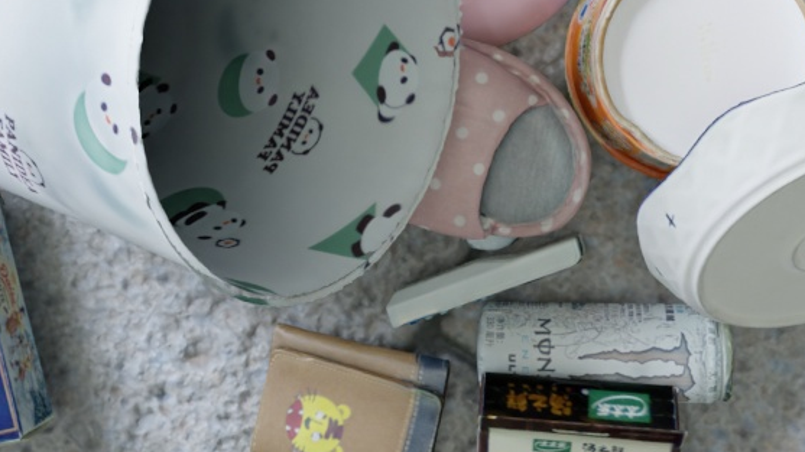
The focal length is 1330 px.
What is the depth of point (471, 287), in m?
0.79
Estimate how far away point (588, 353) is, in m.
0.76
